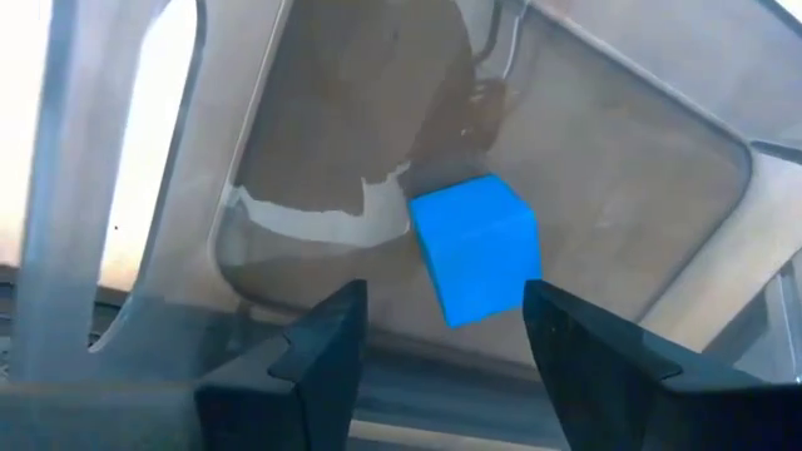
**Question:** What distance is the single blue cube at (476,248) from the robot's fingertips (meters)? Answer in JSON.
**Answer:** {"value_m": 0.017}

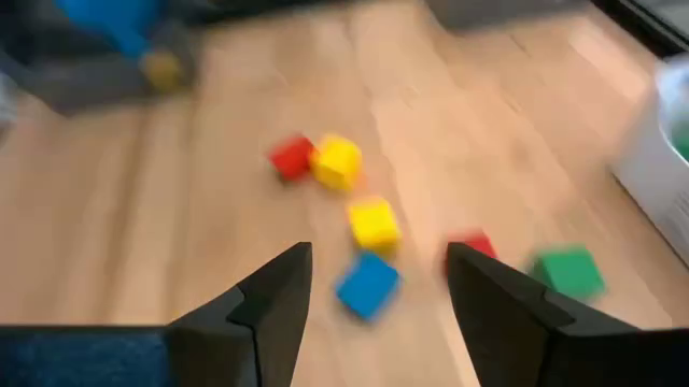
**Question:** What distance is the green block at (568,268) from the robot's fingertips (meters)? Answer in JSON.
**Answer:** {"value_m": 0.169}

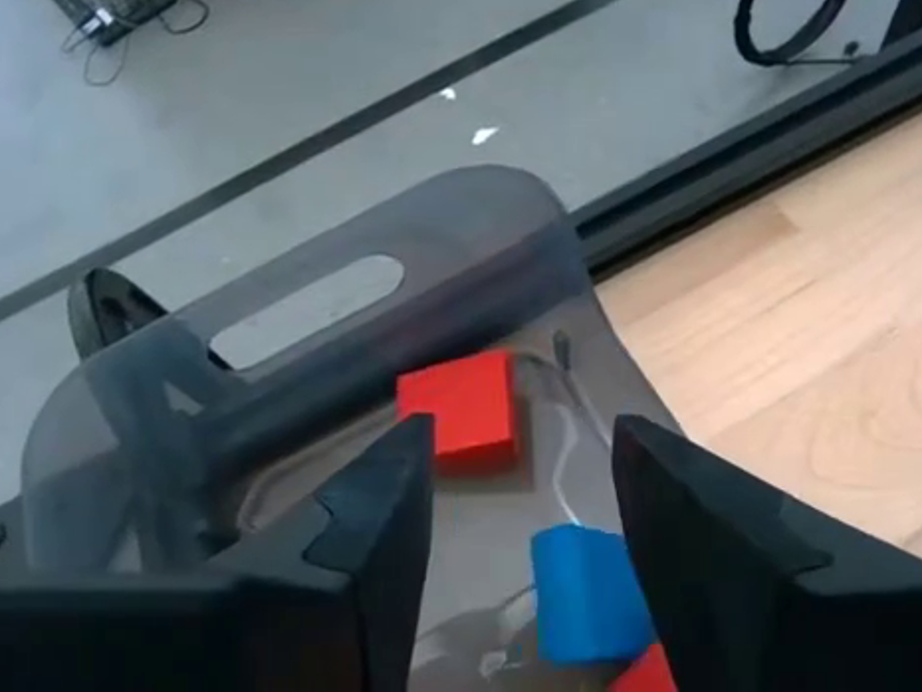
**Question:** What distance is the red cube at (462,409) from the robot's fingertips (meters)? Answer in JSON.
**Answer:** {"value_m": 0.083}

